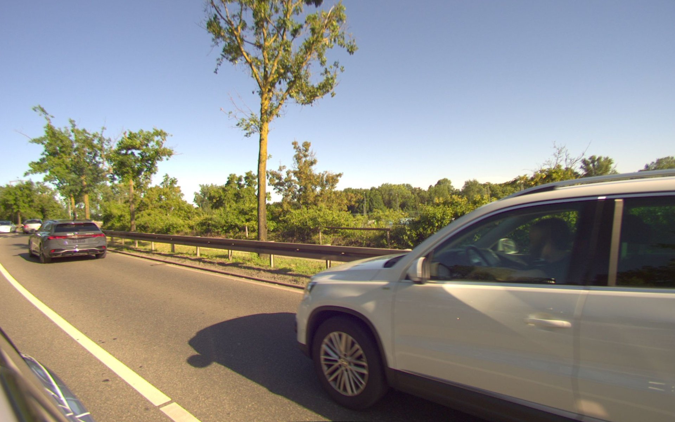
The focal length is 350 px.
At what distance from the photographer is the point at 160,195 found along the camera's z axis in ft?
111

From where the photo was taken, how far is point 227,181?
99.5ft

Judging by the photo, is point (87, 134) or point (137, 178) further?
point (87, 134)

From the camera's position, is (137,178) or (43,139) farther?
(43,139)

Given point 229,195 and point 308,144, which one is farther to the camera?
point 229,195

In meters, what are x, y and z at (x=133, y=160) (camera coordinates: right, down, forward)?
(-10.11, -2.43, 17.78)

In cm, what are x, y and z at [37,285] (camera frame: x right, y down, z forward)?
(-652, 163, 776)

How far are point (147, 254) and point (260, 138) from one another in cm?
662

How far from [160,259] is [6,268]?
4274 mm

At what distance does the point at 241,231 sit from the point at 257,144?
8.10 meters

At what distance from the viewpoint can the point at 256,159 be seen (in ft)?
33.5

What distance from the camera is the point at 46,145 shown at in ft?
76.3

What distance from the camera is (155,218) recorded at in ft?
87.8

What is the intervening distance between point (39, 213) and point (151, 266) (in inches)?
3622

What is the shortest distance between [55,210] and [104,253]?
87830 millimetres

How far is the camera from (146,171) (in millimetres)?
20207

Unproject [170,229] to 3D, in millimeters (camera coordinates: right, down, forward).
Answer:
(-10155, 1178, 21991)

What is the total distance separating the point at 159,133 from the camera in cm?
1878

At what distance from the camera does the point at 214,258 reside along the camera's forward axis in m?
11.3

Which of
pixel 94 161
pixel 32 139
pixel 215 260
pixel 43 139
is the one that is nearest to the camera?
pixel 215 260

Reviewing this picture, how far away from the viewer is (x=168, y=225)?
22.6m

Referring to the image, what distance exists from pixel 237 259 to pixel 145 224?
61.7 feet

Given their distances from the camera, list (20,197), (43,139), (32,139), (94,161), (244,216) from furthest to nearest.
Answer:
(20,197), (94,161), (32,139), (43,139), (244,216)
